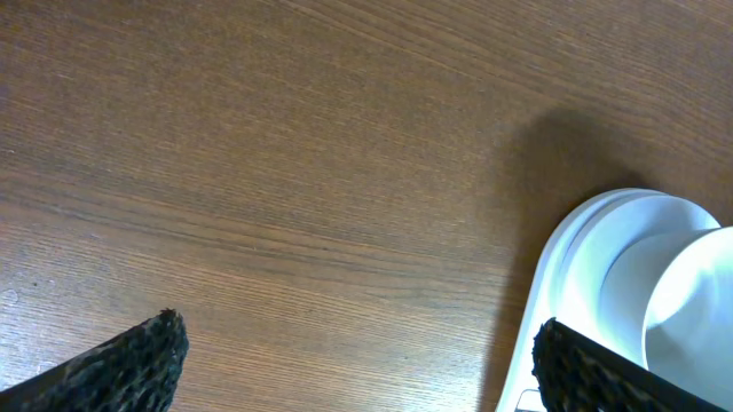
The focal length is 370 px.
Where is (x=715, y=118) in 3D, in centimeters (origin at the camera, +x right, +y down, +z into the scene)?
(28.8, -7.3, 30.5)

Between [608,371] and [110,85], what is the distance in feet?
0.91

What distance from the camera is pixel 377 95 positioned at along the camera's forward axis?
0.26 meters

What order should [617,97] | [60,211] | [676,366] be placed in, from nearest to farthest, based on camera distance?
[60,211], [676,366], [617,97]

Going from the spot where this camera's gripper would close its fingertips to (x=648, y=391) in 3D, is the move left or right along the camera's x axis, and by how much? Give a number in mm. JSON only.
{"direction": "right", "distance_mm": 47}

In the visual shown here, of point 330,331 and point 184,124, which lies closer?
point 184,124

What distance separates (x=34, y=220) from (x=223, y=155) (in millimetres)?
118

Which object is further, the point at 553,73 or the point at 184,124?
the point at 553,73

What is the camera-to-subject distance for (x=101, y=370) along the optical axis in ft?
0.22

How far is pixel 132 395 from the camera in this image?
3.04 inches

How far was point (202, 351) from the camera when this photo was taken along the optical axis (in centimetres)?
24.8

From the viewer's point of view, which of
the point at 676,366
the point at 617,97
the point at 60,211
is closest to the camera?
the point at 60,211

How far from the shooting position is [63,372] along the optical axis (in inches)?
2.43

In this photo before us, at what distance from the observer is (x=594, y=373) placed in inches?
2.83

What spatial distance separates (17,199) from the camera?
0.22m

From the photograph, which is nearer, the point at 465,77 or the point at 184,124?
the point at 184,124

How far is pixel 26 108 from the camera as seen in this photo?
8.61 inches

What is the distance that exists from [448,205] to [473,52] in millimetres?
111

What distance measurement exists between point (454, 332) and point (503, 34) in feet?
0.73

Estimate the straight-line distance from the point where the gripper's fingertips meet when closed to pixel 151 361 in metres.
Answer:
0.05

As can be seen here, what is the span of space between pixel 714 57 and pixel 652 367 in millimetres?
252

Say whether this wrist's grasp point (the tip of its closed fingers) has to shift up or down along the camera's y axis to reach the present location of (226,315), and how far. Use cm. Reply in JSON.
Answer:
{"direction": "down", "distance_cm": 3.9}

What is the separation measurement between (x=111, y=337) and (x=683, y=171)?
1.460 feet

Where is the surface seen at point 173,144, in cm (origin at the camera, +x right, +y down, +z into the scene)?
(-12.3, -3.9, 23.5)

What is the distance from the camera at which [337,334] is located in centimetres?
26.3

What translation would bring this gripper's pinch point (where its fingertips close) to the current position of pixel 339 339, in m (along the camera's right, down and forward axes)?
(-0.019, 0.060, 0.168)

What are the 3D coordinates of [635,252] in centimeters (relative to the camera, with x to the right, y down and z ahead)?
(17.7, 3.0, 24.4)
